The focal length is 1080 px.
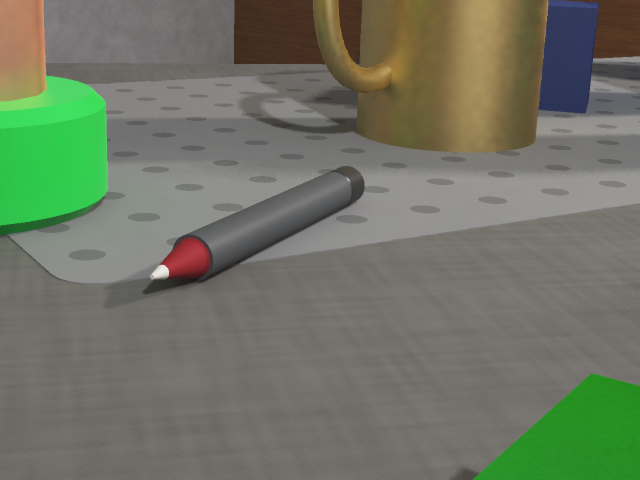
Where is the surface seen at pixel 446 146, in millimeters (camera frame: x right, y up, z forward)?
(51, 38, 434)

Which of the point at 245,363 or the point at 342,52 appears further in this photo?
the point at 342,52

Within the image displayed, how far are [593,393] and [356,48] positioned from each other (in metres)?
3.764

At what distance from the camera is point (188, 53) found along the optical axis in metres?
4.095

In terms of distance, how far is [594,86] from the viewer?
2.057 ft

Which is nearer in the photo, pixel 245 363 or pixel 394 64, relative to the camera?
pixel 245 363

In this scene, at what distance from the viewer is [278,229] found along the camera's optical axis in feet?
0.974

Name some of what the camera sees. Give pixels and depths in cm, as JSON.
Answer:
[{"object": "marker", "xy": [259, 226], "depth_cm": 28.8}]

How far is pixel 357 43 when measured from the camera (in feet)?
12.574

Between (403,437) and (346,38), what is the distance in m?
3.746

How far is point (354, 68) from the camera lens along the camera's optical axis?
423 mm

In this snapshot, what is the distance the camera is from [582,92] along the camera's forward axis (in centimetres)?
53.2

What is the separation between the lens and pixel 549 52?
0.532 m

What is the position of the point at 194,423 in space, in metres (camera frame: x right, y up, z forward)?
(-0.023, -0.033, 0.197)

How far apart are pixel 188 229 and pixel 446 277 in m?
0.080

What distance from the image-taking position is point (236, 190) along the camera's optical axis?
362 mm

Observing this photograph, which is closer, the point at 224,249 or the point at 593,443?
the point at 593,443
